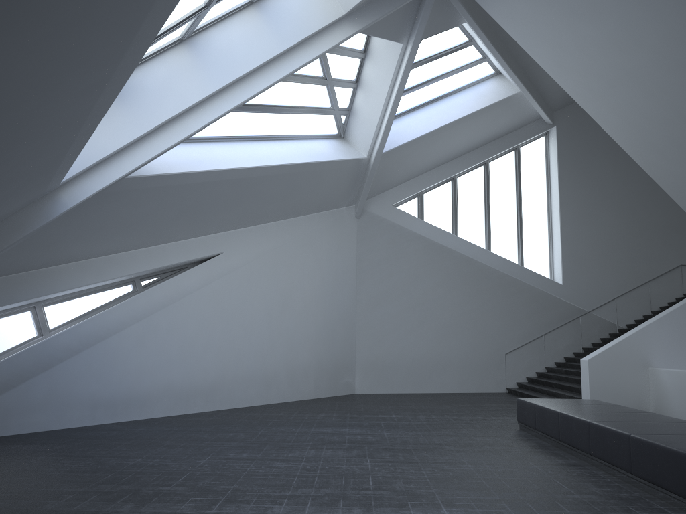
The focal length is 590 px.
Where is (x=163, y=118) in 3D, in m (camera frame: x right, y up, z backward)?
(-3.07, 2.36, -10.14)

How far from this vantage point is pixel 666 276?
22.2 metres

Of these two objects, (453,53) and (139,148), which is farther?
(453,53)

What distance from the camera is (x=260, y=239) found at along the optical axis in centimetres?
1532

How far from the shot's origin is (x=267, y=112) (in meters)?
14.2

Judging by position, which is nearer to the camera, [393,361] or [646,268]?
[393,361]

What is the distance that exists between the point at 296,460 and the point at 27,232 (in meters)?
5.50

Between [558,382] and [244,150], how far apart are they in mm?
11163

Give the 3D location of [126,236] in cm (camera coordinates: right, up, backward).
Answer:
(-429, 41, -1179)

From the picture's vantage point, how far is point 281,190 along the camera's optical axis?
49.5 feet

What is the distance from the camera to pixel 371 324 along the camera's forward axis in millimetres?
18949

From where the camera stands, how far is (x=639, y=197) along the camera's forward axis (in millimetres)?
22363

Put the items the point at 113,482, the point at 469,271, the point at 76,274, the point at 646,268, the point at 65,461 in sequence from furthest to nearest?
the point at 646,268
the point at 469,271
the point at 76,274
the point at 65,461
the point at 113,482

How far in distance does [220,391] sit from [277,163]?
5.47 meters

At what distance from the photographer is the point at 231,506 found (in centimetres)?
564

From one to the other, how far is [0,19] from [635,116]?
12.9 m

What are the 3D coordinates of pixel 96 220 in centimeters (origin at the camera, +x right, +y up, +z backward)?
(-449, 67, -1083)

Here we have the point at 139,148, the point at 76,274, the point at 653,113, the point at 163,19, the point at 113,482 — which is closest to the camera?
the point at 163,19

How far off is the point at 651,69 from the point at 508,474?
7.87 m

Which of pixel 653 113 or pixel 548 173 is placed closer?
pixel 653 113

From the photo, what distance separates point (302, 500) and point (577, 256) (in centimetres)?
1794

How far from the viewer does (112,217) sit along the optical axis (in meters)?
11.1

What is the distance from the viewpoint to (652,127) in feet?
41.5
